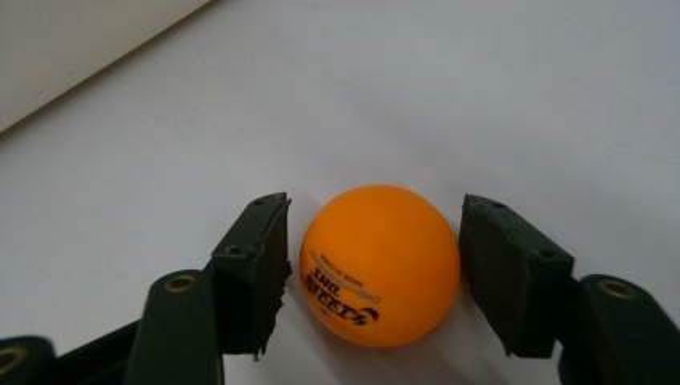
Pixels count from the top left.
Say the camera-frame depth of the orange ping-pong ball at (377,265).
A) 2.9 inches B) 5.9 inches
A
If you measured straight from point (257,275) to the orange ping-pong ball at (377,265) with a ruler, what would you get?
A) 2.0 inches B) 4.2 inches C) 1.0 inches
C
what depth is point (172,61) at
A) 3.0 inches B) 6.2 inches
B
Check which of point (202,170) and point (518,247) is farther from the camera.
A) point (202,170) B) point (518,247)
A
